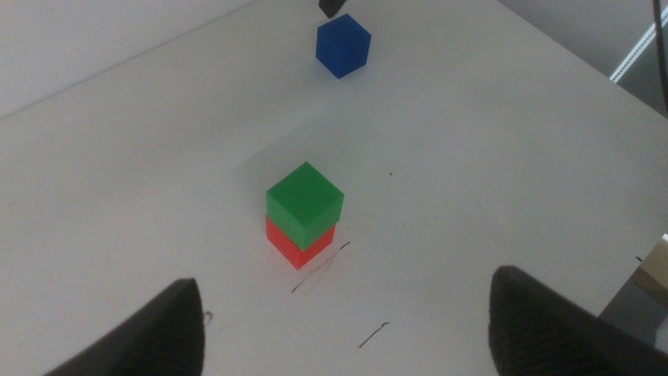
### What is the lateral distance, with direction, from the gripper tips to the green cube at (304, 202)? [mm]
Probably 30mm left.

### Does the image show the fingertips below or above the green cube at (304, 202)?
The fingertips appear below the green cube at (304, 202) in the image.

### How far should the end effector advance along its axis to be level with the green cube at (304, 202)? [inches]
Looks like 11.1in.

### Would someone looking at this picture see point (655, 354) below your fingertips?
Yes.

